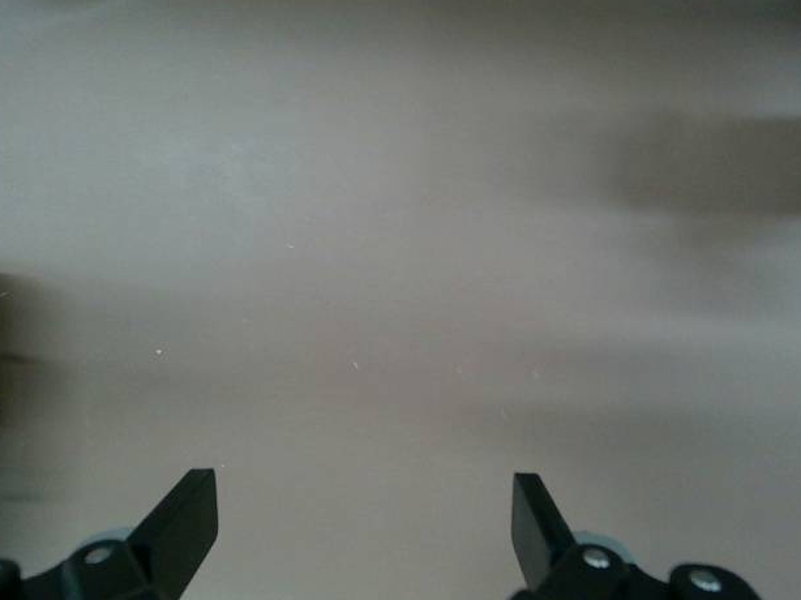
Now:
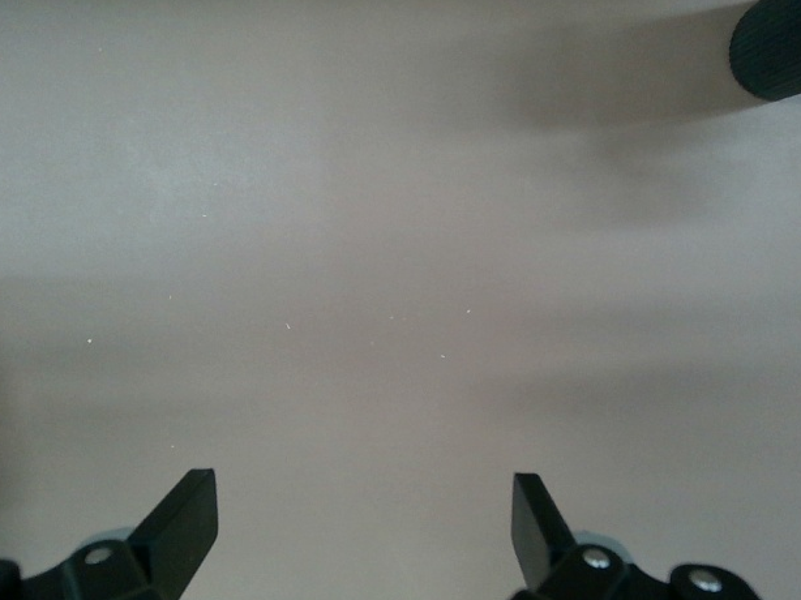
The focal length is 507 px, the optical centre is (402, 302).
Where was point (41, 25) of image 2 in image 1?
[165, 48]
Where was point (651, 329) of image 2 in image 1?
[713, 415]
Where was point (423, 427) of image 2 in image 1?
[473, 480]
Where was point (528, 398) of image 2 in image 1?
[582, 467]
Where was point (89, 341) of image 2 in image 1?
[157, 351]
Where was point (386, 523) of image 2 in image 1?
[422, 571]
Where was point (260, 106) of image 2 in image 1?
[361, 149]
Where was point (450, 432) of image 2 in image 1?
[500, 489]
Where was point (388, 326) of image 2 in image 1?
[454, 378]
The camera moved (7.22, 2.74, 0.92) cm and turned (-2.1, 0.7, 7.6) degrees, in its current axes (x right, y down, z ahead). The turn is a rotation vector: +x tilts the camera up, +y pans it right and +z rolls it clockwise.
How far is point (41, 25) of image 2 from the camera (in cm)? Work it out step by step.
In image 1: (165, 48)
Lens distortion: small
Corrected for the turn = (165, 48) rotated by (2.1, -0.7, -7.6) degrees = (119, 58)
Parallax in x = 119 - 41 = 78 px
Pixels from centre = 119 - 402 = -283 px
Depth = (focal length * move right - pixels from centre * move ahead) / parallax = (507 * 7.22 - (-283) * 0.92) / 78 = (3660.54 - (-260.36)) / 78 = 3920.9 / 78 = 50.3 cm
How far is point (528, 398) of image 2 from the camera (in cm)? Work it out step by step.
In image 1: (582, 467)
Lens distortion: small
Corrected for the turn = (582, 467) rotated by (2.1, -0.7, -7.6) degrees = (592, 422)
Parallax in x = 592 - 528 = 64 px
Pixels from centre = 592 - 402 = 190 px
Depth = (focal length * move right - pixels from centre * move ahead) / parallax = (507 * 7.22 - 190 * 0.92) / 64 = (3660.54 - 174.8) / 64 = 3485.74 / 64 = 54.5 cm
